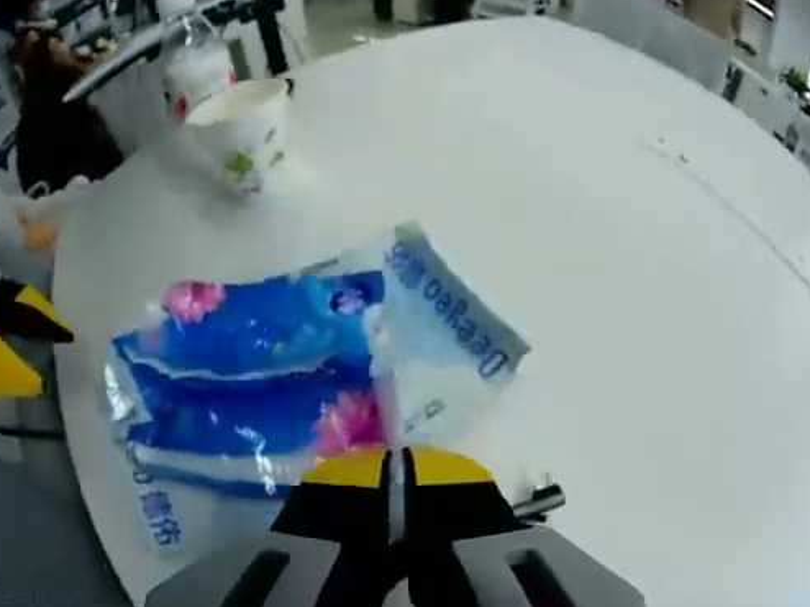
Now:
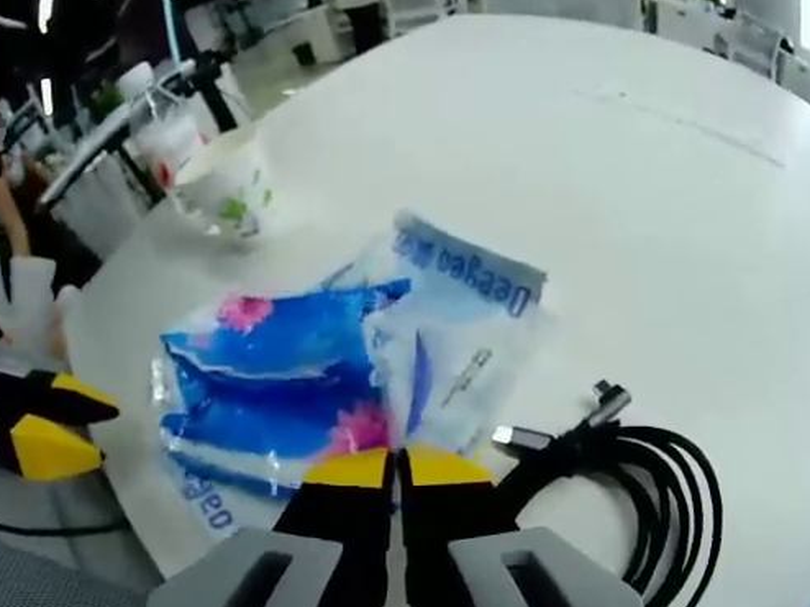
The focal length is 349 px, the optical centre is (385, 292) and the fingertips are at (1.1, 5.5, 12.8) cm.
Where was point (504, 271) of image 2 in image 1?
[487, 328]
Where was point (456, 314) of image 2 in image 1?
[426, 348]
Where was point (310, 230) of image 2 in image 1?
[311, 205]
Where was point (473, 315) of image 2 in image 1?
[442, 357]
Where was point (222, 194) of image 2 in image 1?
[228, 147]
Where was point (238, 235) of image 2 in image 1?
[239, 188]
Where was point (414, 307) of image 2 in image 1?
[386, 325]
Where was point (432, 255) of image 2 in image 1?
[421, 279]
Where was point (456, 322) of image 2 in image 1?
[423, 358]
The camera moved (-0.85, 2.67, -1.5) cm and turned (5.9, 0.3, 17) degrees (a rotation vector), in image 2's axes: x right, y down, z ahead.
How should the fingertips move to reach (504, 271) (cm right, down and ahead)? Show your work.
Same point in image 1: (487, 328)
Lens distortion: small
Corrected for the turn = (487, 328) rotated by (-5.9, -0.3, -17) degrees = (498, 333)
Disparity in y = 333 - 271 = 62 px
Pixels from centre = 333 - 292 = 41 px
Depth = (focal length * move down - pixels from centre * move ahead) / disparity = (349 * 2.67 - 41 * (-1.5)) / 62 = (931.83 - (-61.5)) / 62 = 993.33 / 62 = 16.0 cm
Right of the camera ~ 5.7 cm
Down from the camera ~ -1.0 cm
From the fingertips = (right, down, depth) - fingertips = (5.7, -1.0, 16.0) - (1.1, 5.5, 12.8) = (4.6, -6.5, 3.2) cm
Between the fingers? no
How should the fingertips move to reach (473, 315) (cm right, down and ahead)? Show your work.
Same point in image 1: (442, 357)
Lens distortion: small
Corrected for the turn = (442, 357) rotated by (-5.9, -0.3, -17) degrees = (464, 375)
Disparity in y = 375 - 315 = 60 px
Pixels from centre = 375 - 292 = 83 px
Depth = (focal length * move down - pixels from centre * move ahead) / disparity = (349 * 2.67 - 83 * (-1.5)) / 60 = (931.83 - (-124.5)) / 60 = 1056.33 / 60 = 17.6 cm
Right of the camera = (x - centre x) * depth / focal length = (473 - 385) * 17.6 / 349 = 4.4 cm
Down from the camera = (y - centre y) * depth / focal length = (315 - 292) * 17.6 / 349 = 1.2 cm
From the fingertips = (right, down, depth) - fingertips = (4.4, 1.2, 17.6) - (1.1, 5.5, 12.8) = (3.3, -4.3, 4.8) cm
Between the fingers? no
